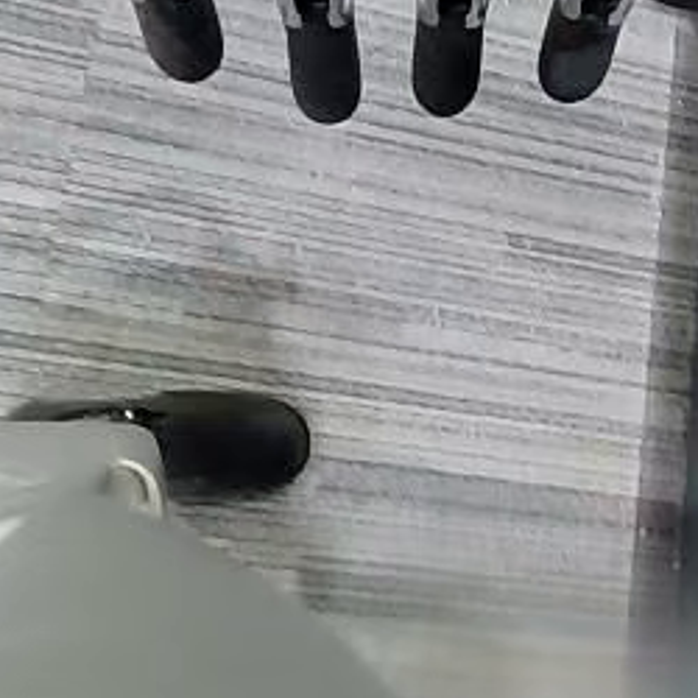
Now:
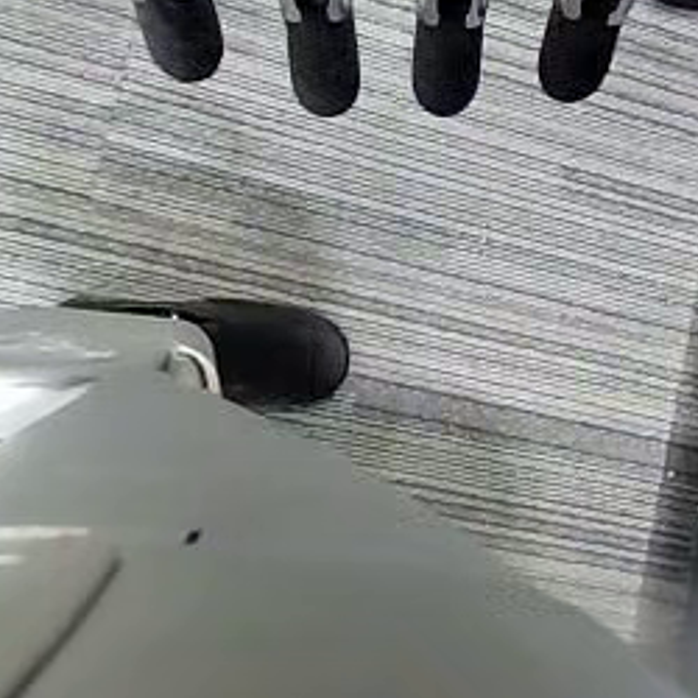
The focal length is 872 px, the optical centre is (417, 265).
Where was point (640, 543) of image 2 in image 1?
[619, 606]
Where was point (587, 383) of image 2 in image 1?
[551, 446]
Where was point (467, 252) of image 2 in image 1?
[420, 324]
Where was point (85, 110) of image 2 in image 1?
[32, 215]
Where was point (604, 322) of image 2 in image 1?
[562, 383]
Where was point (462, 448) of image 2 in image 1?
[430, 523]
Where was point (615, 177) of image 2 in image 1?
[559, 240]
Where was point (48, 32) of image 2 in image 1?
out of view
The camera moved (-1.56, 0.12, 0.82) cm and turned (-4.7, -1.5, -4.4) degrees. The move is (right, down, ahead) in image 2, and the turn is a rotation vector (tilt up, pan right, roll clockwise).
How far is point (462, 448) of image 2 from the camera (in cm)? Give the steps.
In image 1: (430, 523)
Lens distortion: small
Without the rotation = (430, 523) rotated by (4.7, 1.5, 4.4) degrees = (436, 448)
Shift in x = 436 - 462 = -26 px
Pixels from centre = 436 - 417 = 19 px
Depth = (focal length × move right - pixels from centre × move ahead) / shift = (872 × (-1.56) - 19 × 0.82) / (-26) = (-1360.32 - 15.58) / (-26) = -1375.9 / (-26) = 52.9 cm
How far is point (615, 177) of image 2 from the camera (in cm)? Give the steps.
In image 1: (559, 240)
Lens distortion: small
Without the rotation = (559, 240) rotated by (4.7, 1.5, 4.4) degrees = (588, 180)
Shift in x = 588 - 615 = -27 px
Pixels from centre = 588 - 417 = 171 px
Depth = (focal length × move right - pixels from centre × move ahead) / shift = (872 × (-1.56) - 171 × 0.82) / (-27) = (-1360.32 - 140.22) / (-27) = -1500.54 / (-27) = 55.6 cm
